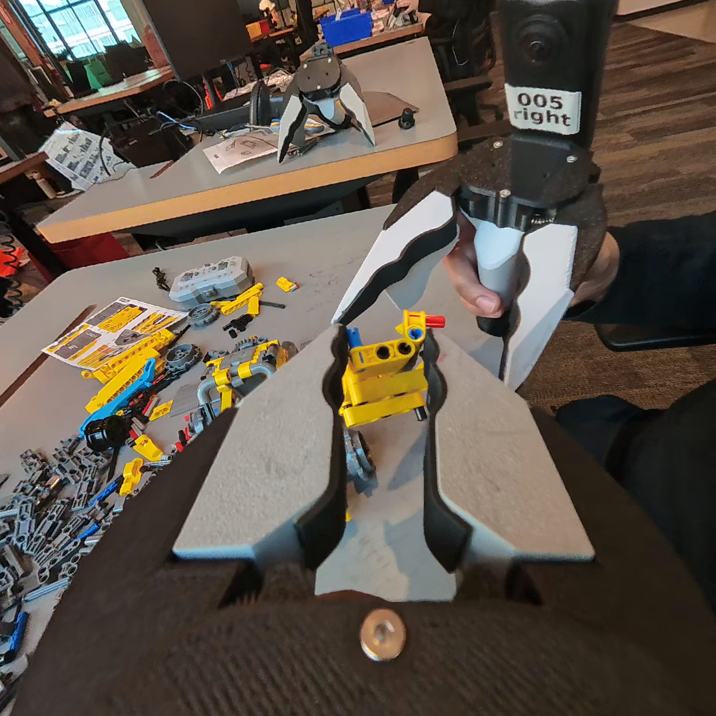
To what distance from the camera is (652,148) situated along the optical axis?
6.579 feet

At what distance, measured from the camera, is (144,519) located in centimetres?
7.1

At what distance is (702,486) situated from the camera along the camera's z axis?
0.20 metres

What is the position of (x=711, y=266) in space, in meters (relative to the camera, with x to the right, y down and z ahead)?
(0.265, -0.067, 0.265)

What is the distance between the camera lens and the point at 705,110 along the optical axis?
7.125 ft

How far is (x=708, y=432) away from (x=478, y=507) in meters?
0.25

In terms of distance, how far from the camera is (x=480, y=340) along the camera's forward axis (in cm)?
35.3

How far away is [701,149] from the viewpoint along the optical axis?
1853mm

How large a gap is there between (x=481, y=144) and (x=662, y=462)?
0.24m

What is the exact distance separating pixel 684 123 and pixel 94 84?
5455mm

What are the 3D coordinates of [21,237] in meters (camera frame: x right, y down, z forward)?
(-1.719, -0.612, 2.158)

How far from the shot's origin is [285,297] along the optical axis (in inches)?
19.80

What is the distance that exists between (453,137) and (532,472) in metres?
0.61

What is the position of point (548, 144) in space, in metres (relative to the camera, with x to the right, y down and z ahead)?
(0.111, -0.121, 0.213)

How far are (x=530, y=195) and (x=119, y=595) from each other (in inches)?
8.88

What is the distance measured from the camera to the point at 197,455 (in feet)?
0.27

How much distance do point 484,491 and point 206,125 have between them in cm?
116.6

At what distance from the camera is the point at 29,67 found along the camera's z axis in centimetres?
424.4
